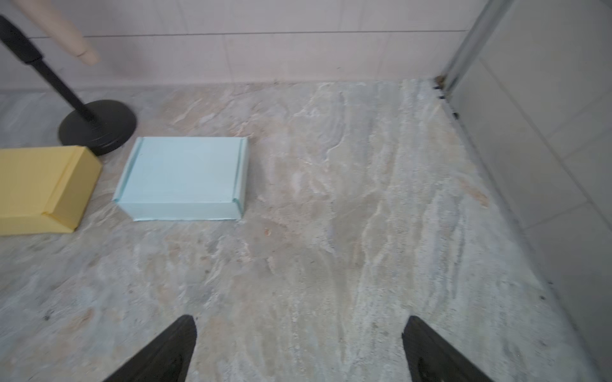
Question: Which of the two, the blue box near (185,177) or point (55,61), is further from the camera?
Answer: From the camera's viewpoint, the farther of the blue box near (185,177) and point (55,61) is point (55,61).

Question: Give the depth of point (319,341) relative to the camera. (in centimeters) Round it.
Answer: The distance from the camera to point (319,341) is 24cm.

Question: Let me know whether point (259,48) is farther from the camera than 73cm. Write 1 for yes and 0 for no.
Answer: 0

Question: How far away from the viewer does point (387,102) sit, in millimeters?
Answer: The range from the camera to point (387,102) is 420mm.

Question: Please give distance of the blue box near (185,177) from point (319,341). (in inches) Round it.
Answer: The blue box near (185,177) and point (319,341) are 10in apart.

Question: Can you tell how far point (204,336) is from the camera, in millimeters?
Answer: Point (204,336) has a depth from the camera of 240mm.

